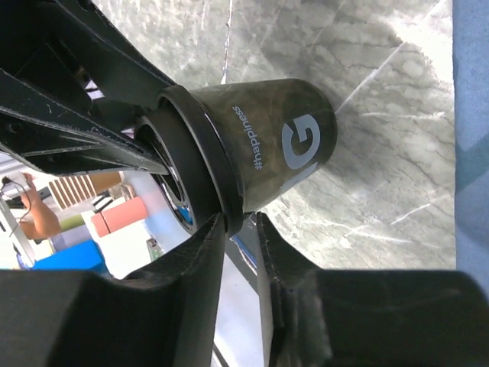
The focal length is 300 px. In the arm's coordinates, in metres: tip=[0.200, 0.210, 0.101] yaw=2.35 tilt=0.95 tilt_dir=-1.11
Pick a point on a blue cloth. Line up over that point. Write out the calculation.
Blue cloth: at (471, 13)
Where the gripper would land: (239, 219)
Offset right in the image: about 0.040 m
Offset up in the image: about 0.088 m
Image right, in the arm's axes = (cos(yaw), sin(yaw)) = (cos(2.35), sin(2.35)) = (-0.703, 0.711)
Image up, in the arm's axes = (-sin(yaw), cos(yaw)) = (-0.711, -0.703)
Move = offset right * image right + offset up * image up = 0.040 * (-0.703, 0.711) + 0.088 * (-0.711, -0.703) = (-0.091, -0.033) m
Target = tip + move = (0.200, 0.210) + (-0.091, -0.033) = (0.109, 0.177) m
Length of the move = sqrt((-0.091)^2 + (-0.033)^2) = 0.097 m
Lined up before moving (within 0.02 m)? 0.097 >= 0.02, so no
